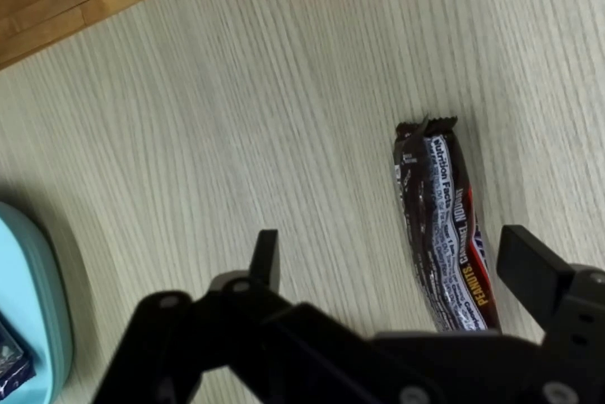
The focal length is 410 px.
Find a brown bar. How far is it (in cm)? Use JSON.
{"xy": [446, 235], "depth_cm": 19.5}
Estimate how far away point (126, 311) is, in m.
0.296
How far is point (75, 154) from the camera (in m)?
0.287
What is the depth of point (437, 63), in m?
0.210
